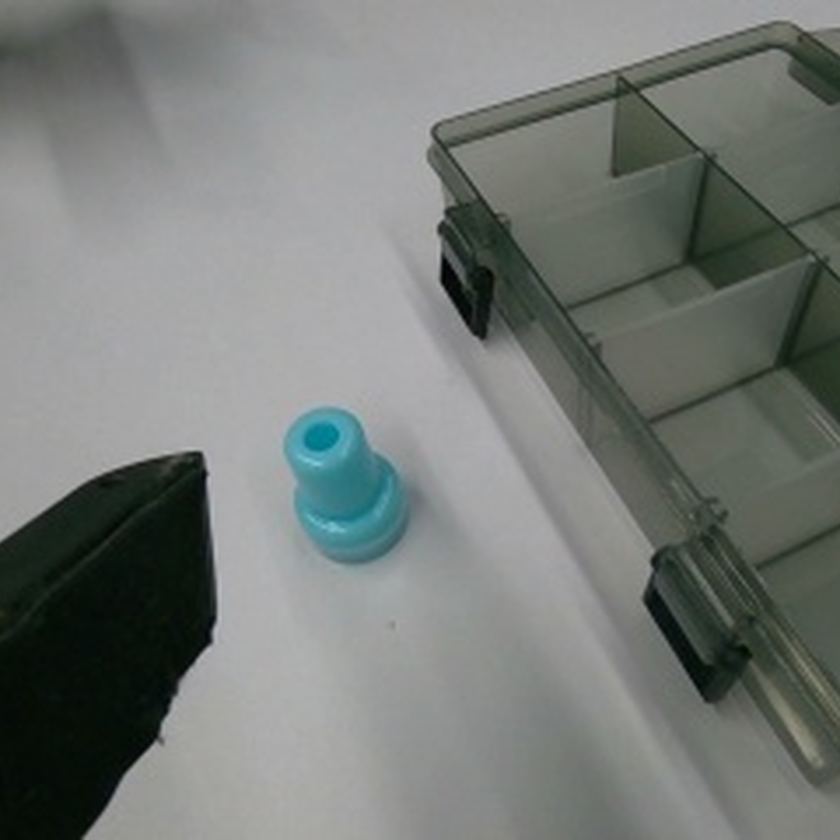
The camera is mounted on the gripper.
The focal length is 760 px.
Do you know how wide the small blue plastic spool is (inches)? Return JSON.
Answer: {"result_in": 0.9}
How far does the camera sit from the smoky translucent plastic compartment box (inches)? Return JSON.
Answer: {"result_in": 7.5}
